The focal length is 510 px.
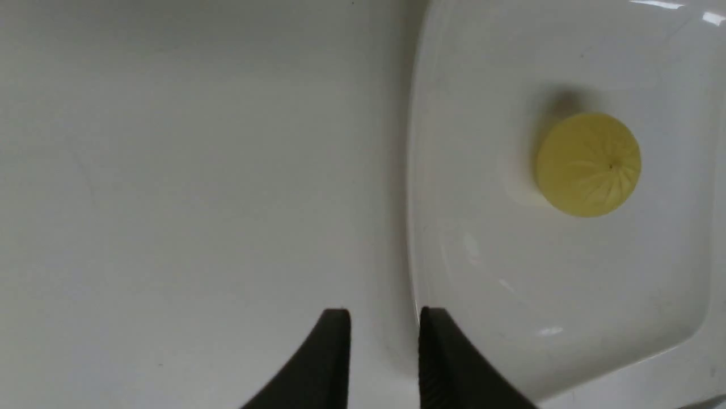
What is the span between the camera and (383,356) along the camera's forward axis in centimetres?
25.7

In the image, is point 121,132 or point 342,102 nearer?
point 121,132

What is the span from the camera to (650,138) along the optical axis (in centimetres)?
31.7

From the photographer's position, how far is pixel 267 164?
21.7 cm

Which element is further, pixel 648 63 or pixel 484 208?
pixel 648 63

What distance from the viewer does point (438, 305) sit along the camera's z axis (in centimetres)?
26.3

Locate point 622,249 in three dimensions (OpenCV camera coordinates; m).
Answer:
(0.161, 0.024, 0.322)

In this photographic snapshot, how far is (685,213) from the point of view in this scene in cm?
34.3

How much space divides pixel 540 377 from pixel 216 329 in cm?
19.6

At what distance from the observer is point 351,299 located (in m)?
0.244

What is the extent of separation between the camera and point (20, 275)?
182 mm

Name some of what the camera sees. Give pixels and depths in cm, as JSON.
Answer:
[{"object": "glossy white plate", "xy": [510, 284], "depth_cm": 28.5}]

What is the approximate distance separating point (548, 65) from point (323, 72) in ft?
0.415

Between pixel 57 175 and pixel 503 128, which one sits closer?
pixel 57 175

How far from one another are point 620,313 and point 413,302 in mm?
160

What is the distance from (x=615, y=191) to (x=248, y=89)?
0.184 meters

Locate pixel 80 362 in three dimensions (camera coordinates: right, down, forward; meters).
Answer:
(-0.108, 0.057, 0.195)

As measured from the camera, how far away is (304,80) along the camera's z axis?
0.220 meters
